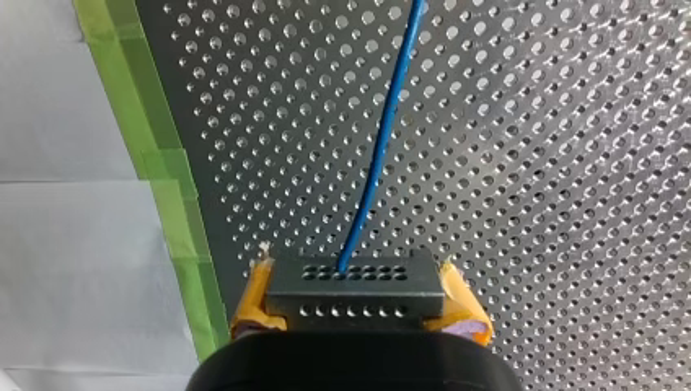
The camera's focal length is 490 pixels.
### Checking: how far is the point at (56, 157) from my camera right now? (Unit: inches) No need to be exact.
~18 inches

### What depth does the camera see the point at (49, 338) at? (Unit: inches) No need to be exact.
~22 inches

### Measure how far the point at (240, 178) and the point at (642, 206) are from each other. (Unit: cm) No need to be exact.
~34 centimetres

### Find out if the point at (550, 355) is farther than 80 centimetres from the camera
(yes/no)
no

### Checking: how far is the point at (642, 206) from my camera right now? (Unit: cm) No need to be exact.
~41 centimetres

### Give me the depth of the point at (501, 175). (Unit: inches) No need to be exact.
~16 inches

